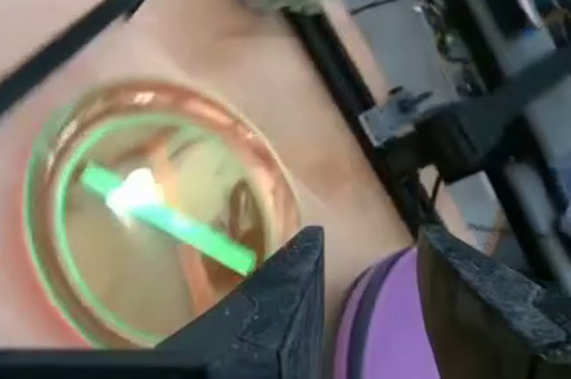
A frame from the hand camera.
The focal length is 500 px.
To narrow the gap to the purple plate at [381, 347], which vertical direction should the gripper move in the picture?
Answer:
Down.
Should the green plate at [156, 220] go down or up in the frame in order to reach the purple plate at [381, 347]?
Answer:
Down.
The purple plate at [381, 347] stays put; if you carried the green plate at [156, 220] there, would you move it right or left across the image?
Answer:
Right.
Would the gripper's fingertips stop short of the green plate at [156, 220] on a forward move of 60 millimeters? Return a boolean.
Answer:
True
